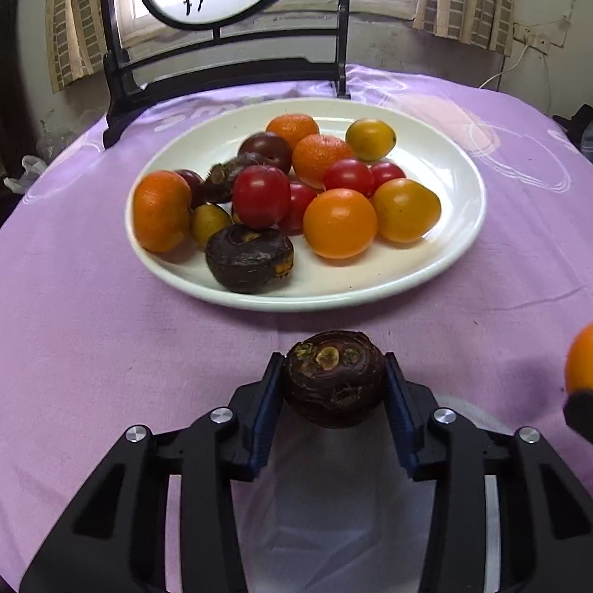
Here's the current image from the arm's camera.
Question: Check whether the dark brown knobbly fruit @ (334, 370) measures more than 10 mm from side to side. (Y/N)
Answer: Y

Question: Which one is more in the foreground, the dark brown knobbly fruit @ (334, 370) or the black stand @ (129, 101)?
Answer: dark brown knobbly fruit

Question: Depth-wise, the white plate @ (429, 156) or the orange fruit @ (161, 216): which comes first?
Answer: orange fruit

